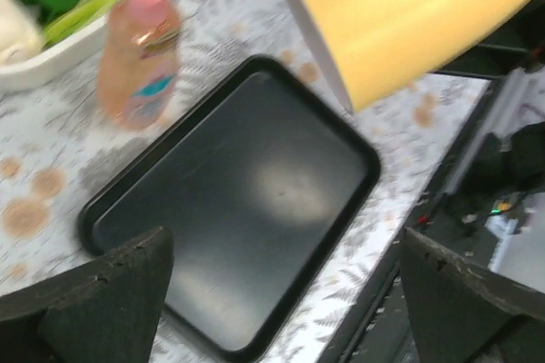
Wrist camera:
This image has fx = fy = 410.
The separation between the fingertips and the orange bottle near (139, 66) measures 0.272 m.
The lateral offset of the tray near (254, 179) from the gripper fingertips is 0.040 m left.
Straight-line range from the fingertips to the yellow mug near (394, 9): 0.090 m.
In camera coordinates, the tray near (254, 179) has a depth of 0.512 m.
